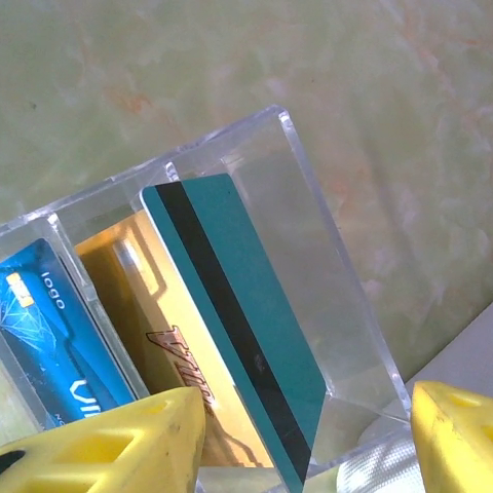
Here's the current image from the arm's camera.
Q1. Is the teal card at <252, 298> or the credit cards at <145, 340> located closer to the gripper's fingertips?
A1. The teal card.

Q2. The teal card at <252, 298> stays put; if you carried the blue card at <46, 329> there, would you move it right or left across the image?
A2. Right.

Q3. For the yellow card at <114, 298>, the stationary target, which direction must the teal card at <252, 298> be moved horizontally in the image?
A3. Left.

